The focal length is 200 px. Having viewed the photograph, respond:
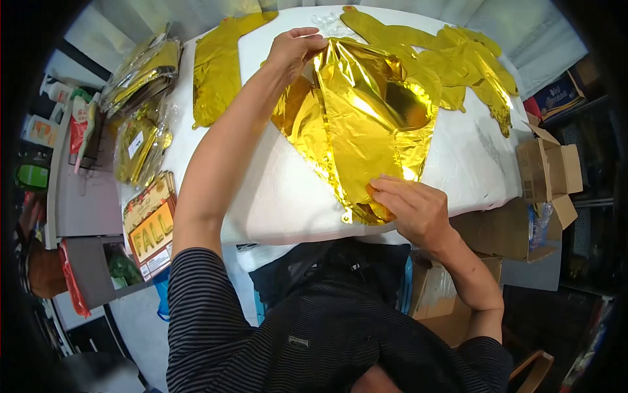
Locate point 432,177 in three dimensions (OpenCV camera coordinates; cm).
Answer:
(20.8, -5.8, 33.3)

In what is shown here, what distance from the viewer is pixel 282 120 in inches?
13.17

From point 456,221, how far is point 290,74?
85.3 cm

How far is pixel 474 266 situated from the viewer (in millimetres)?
264

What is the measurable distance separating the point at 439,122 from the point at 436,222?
0.240 meters

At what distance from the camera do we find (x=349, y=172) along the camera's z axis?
305mm

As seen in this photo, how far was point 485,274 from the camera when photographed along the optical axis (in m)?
0.263

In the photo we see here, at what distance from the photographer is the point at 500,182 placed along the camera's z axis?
331mm

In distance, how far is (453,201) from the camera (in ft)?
1.081

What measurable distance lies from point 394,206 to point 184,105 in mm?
474

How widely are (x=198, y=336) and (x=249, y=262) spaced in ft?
1.297

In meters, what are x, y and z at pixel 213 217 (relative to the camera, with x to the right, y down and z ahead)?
(-0.133, 0.011, 0.224)

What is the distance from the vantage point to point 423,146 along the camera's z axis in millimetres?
333

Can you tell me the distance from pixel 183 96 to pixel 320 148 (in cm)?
36.1

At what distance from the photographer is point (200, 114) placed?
1.094 ft

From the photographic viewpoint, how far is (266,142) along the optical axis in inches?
13.18

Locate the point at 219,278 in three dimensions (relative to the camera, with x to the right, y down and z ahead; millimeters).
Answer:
(-112, 77, 192)

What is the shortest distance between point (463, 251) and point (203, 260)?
371 millimetres
